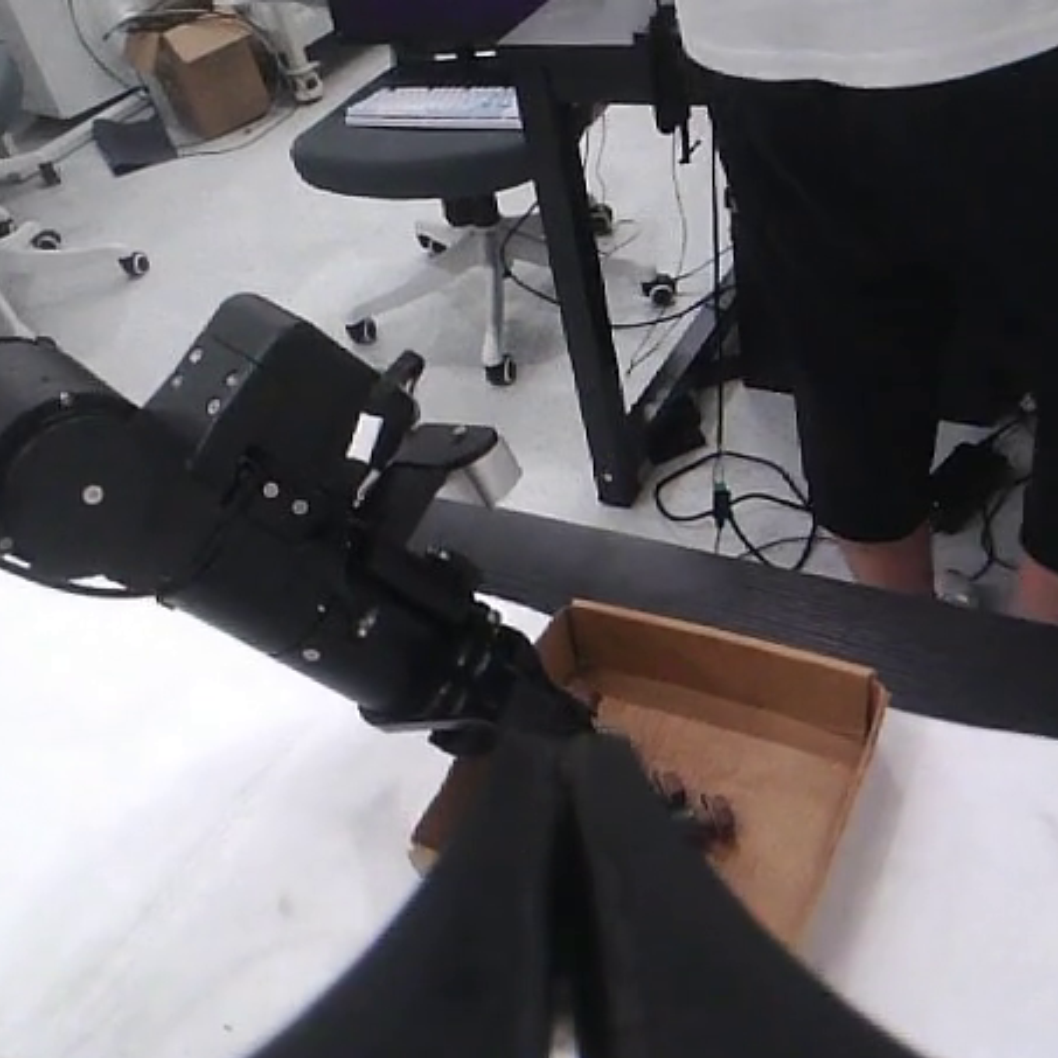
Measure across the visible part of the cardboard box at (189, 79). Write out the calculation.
True span ≈ 29.1 cm
Opposite edges: (153, 90), (254, 62)
Apparent span = sqrt((254 - 153)^2 + (90 - 62)^2) = 105 px
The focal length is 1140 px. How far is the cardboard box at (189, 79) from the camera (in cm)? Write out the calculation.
Distance = focal length * true span / apparent span = 1140 * 29.1 / 105 = 315.9 cm
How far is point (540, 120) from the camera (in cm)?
136.9
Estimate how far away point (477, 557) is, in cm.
66.7
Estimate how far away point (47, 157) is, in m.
3.113
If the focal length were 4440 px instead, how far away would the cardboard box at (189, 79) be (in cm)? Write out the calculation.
Distance = focal length * true span / apparent span = 4440 * 29.1 / 105 = 1230.5 cm
